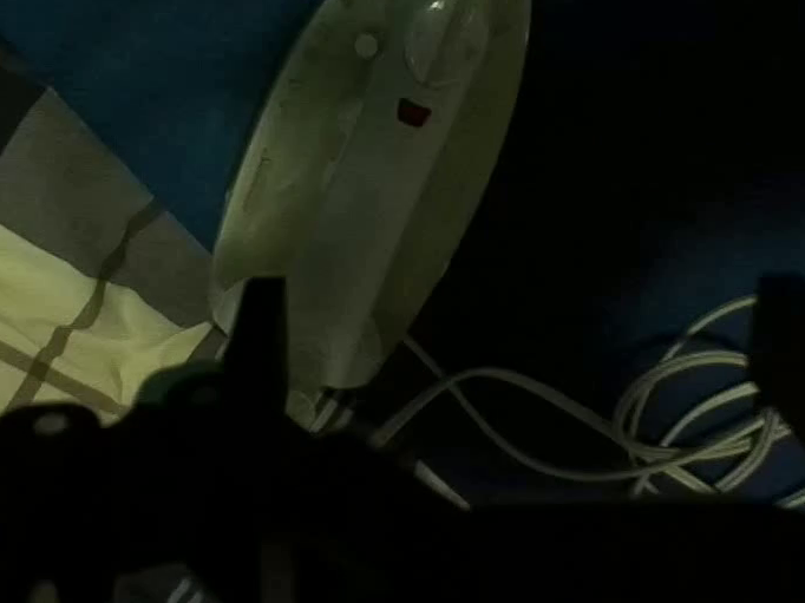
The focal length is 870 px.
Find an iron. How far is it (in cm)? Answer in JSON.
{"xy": [368, 145], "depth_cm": 41.2}
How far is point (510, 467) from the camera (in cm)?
47.1
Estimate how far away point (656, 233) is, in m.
0.445
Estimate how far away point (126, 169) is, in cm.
43.8
